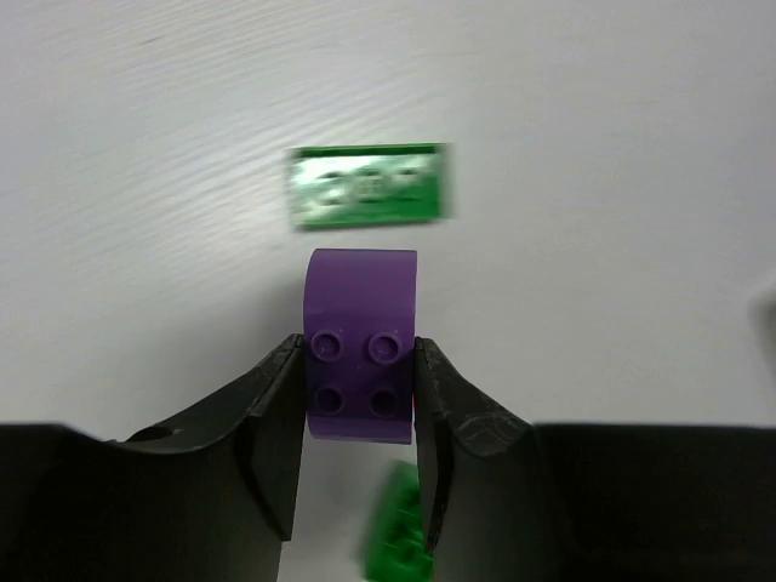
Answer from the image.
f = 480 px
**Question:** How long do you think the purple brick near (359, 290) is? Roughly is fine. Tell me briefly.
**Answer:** Best guess, 6 cm.

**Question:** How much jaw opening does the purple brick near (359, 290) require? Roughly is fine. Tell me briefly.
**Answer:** 3 cm, roughly.

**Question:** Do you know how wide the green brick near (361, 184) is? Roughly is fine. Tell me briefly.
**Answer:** Around 3 cm across.

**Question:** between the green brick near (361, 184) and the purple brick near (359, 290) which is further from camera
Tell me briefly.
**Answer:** The green brick is deeper.

